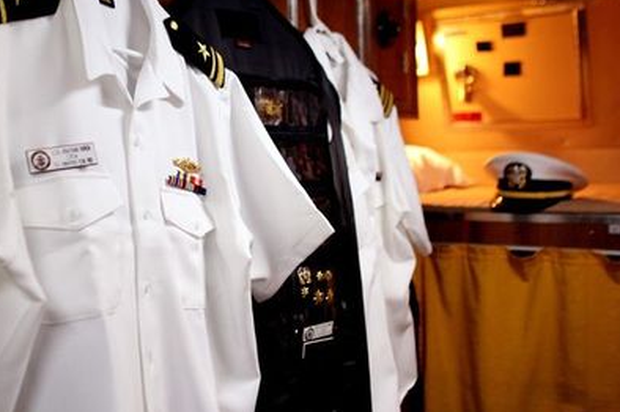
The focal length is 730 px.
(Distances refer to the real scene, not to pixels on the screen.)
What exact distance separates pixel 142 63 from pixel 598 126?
139 inches

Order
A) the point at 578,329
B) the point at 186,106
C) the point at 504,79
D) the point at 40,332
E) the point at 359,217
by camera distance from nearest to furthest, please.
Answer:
1. the point at 40,332
2. the point at 186,106
3. the point at 359,217
4. the point at 578,329
5. the point at 504,79

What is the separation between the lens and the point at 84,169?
5.12 feet

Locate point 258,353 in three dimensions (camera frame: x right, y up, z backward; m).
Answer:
(-0.16, -0.44, -2.20)

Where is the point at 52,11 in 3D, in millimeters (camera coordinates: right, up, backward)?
(-581, 440, -1577)

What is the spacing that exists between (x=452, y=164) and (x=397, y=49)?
912mm

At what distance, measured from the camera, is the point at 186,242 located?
5.86ft

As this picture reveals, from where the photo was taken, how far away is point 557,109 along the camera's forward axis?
183 inches

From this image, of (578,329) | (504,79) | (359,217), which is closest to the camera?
(359,217)

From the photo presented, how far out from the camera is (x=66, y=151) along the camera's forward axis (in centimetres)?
154

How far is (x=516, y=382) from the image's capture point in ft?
11.1

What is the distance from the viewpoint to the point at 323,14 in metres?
3.15

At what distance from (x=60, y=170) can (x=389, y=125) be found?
5.84ft

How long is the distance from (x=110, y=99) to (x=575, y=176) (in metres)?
2.63

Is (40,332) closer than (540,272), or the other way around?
(40,332)

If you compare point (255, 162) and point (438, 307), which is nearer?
point (255, 162)

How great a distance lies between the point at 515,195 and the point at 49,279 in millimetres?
2479

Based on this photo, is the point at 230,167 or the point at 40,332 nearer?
the point at 40,332

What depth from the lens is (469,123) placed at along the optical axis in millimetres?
4857

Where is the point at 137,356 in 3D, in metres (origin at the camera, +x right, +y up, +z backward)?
(-0.39, -0.34, -1.63)

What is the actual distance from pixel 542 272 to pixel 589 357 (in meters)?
0.40

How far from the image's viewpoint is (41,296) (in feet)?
4.64

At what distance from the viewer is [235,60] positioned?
2.25 metres
